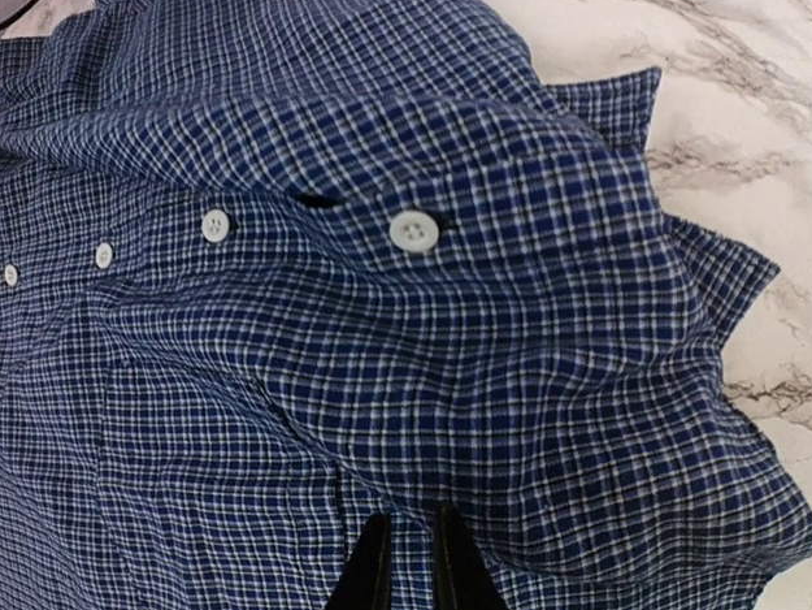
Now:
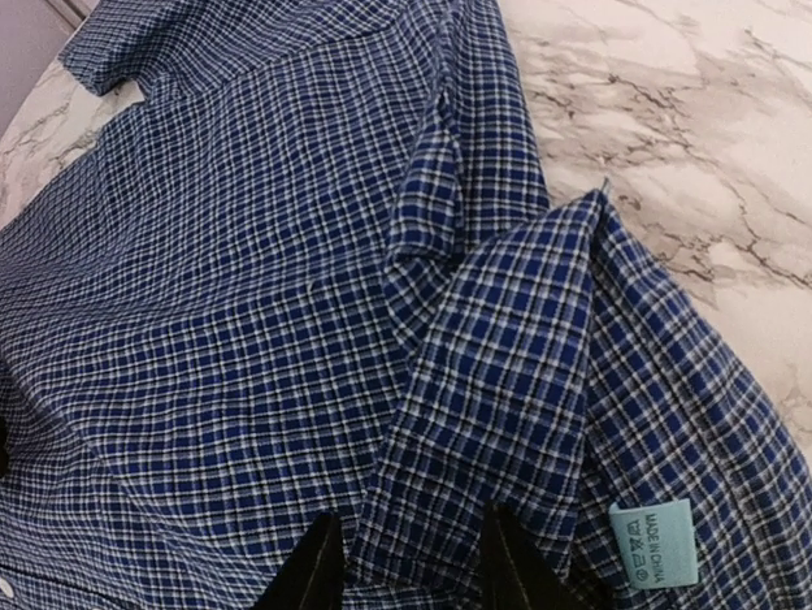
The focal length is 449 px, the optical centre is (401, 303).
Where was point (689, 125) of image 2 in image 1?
out of view
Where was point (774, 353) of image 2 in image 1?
[628, 26]
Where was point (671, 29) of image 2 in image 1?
out of view
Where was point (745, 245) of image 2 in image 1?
out of view
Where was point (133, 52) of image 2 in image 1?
out of view
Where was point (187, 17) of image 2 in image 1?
out of view
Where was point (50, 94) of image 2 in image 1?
out of view
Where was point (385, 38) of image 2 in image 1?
out of view
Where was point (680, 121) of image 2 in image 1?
out of view
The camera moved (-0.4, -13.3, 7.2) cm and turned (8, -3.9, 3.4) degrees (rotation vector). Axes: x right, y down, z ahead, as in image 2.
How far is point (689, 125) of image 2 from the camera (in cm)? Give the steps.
Match in image 1: out of view, so can't triangulate
Depth by eye ≈ 13.9 cm
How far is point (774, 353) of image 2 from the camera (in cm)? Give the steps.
Match in image 1: (628, 26)
Lens distortion: too large to triangulate
Depth by eye ≈ 10.8 cm
